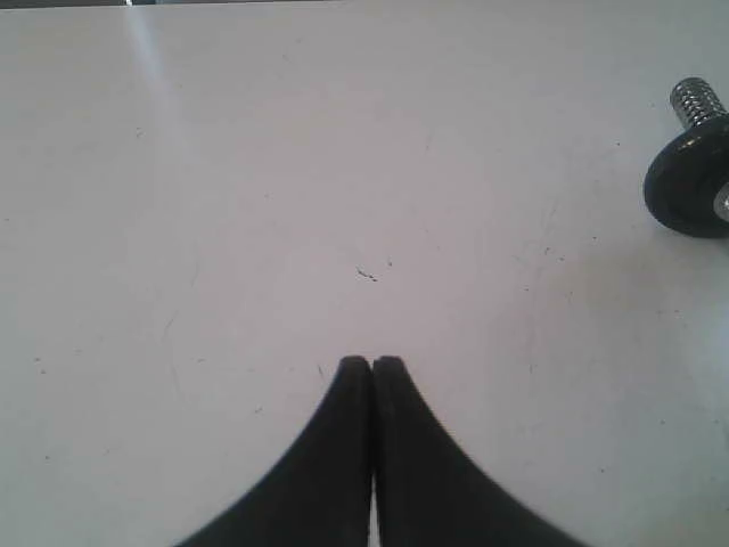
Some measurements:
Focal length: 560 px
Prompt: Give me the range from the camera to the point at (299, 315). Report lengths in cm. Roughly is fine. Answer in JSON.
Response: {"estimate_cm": 29}

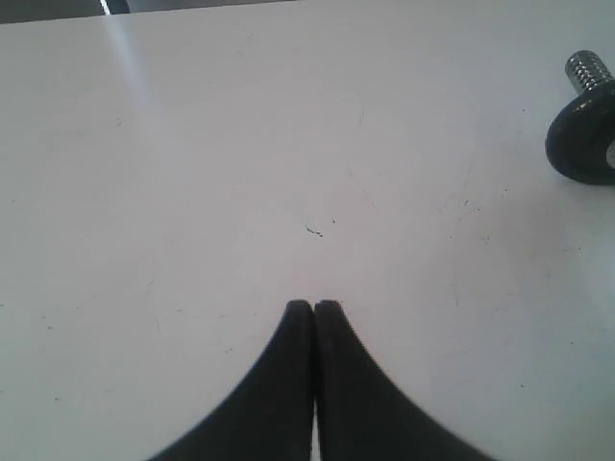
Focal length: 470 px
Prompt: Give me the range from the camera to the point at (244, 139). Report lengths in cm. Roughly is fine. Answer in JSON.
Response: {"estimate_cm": 40}

